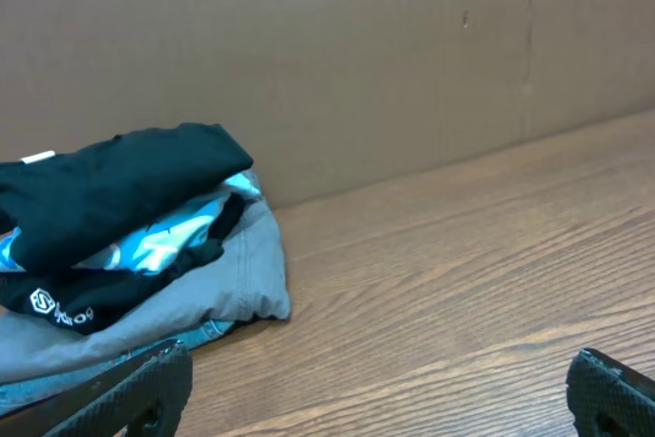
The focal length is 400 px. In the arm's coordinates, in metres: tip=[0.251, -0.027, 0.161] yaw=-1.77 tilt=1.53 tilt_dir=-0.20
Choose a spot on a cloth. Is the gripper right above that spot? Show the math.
Cloth: at (77, 198)
Spot straight below the gripper: below the picture
Gap right in the picture ≈ -0.260 m
Gap up in the picture ≈ 0.230 m
Picture right, in the arm's axes = (cos(yaw), sin(yaw)) = (cos(-1.77), sin(-1.77)) = (-0.198, -0.980)
Picture up, in the arm's axes = (-sin(yaw), cos(yaw)) = (0.980, -0.198)
Move = gap right × picture right + gap up × picture up = -0.260 × (-0.198, -0.980) + 0.230 × (0.980, -0.198) = (0.277, 0.209) m
Goal = tip + move = (0.251, -0.027) + (0.277, 0.209) = (0.528, 0.182) m
Distance to move = √(0.277² + 0.209²) = 0.347 m
Lined up (within 0.02 m)? 0.347 ≥ 0.02, so no
